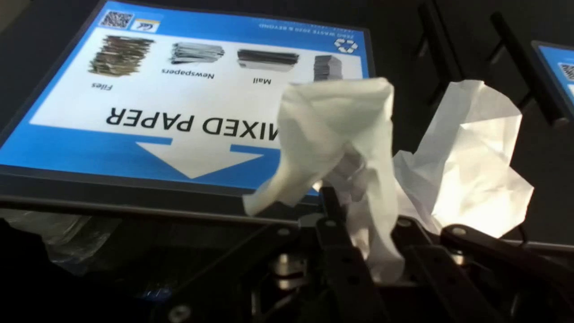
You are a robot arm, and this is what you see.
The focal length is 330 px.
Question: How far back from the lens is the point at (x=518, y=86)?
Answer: That's 32.5 centimetres.

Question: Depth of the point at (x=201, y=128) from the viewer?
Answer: I'd say 26.2 centimetres.

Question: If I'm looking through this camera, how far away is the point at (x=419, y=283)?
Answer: It's about 9.2 centimetres away.

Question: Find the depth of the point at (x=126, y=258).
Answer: Roughly 45.6 centimetres.

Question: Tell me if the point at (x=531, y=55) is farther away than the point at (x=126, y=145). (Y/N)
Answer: Y

